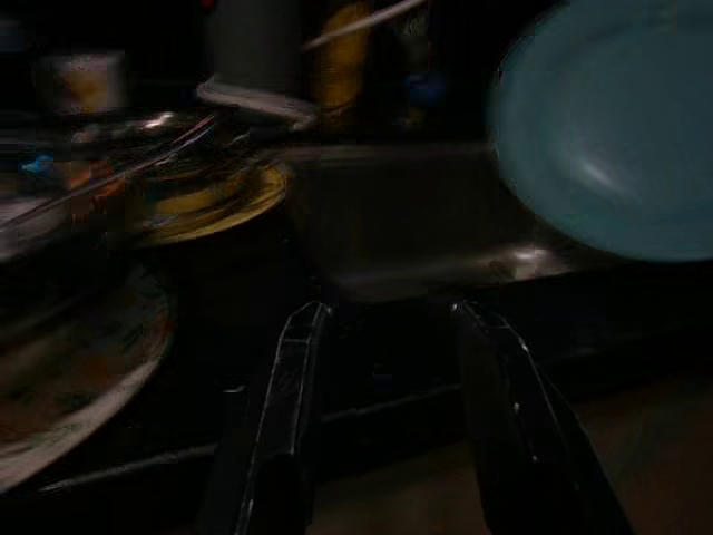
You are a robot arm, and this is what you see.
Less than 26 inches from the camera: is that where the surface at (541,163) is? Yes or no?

Yes.

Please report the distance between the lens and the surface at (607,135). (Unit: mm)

About 328 millimetres.

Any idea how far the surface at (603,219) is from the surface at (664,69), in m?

About 0.116 metres.

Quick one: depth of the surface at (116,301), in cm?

About 25.8 centimetres.

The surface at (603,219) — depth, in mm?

About 314 millimetres.

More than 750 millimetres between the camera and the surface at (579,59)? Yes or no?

No.

